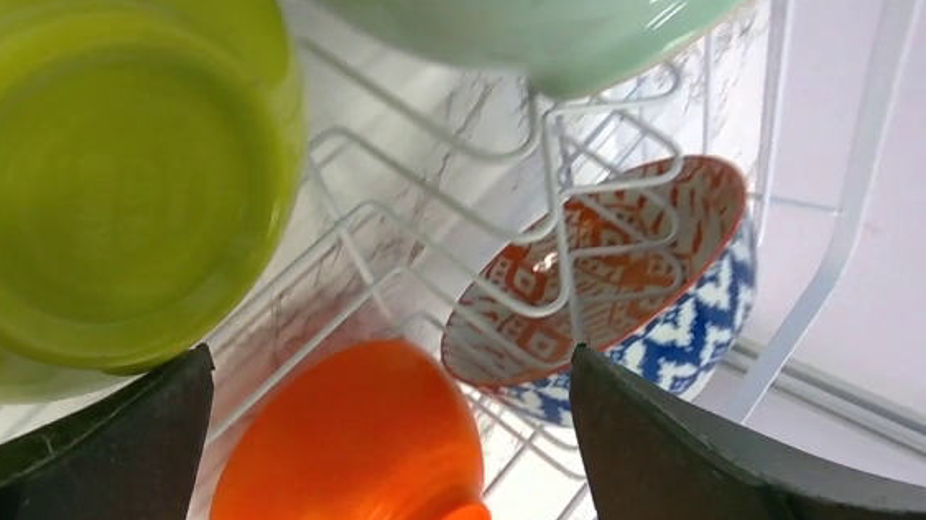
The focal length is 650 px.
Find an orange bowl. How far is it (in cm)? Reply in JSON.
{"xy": [351, 519], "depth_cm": 19.5}
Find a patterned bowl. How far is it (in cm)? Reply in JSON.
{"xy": [665, 306], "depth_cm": 16.9}
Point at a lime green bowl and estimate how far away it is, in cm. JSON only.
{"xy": [91, 112], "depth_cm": 8.7}
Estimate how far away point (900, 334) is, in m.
0.530
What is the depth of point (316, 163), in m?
0.218
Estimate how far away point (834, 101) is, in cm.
43.6
